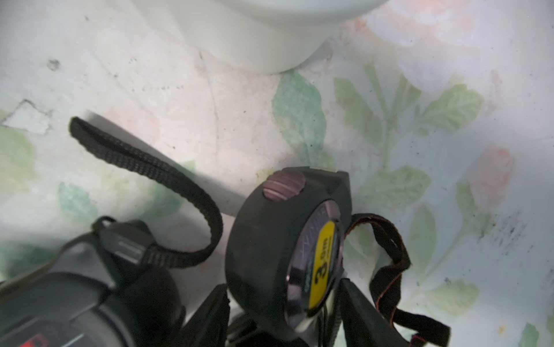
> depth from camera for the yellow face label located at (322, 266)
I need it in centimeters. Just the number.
8.5
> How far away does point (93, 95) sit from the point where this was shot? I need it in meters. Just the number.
0.091
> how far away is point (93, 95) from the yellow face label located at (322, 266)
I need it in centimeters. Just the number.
12.8
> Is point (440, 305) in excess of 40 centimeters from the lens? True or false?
false
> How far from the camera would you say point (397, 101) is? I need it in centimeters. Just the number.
12.7
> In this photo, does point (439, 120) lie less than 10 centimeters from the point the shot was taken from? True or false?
false
